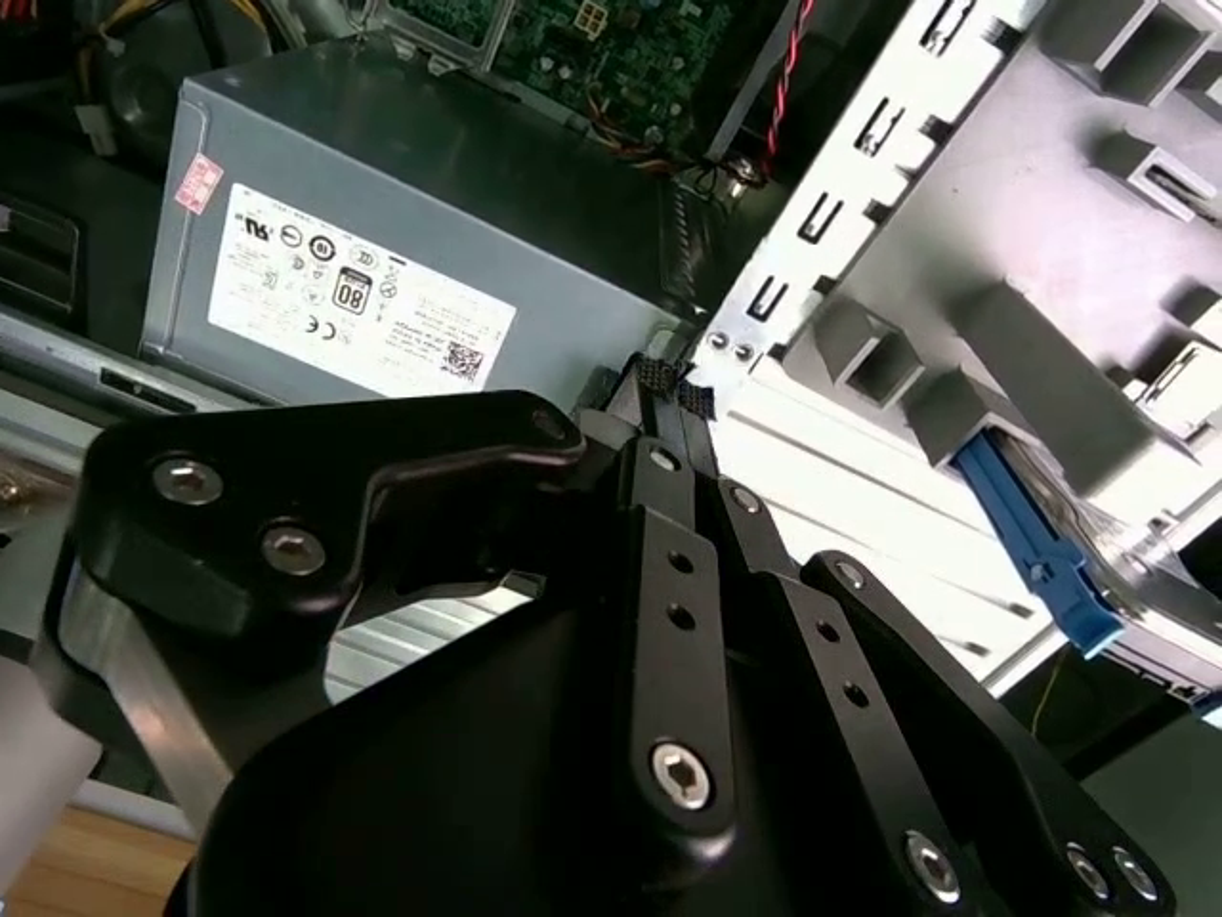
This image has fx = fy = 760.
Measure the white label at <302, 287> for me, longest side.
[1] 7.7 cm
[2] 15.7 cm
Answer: [1] 7.7 cm
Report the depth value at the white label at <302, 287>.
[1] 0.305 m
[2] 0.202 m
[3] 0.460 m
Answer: [2] 0.202 m
